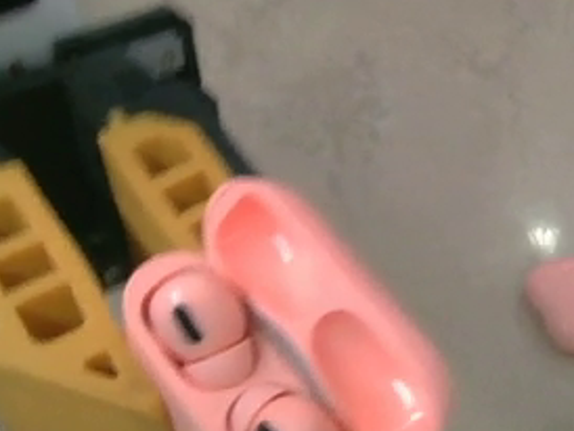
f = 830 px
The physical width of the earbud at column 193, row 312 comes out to 15 mm.
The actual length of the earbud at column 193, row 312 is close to 21 mm.
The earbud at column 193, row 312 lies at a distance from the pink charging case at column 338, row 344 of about 26 mm.
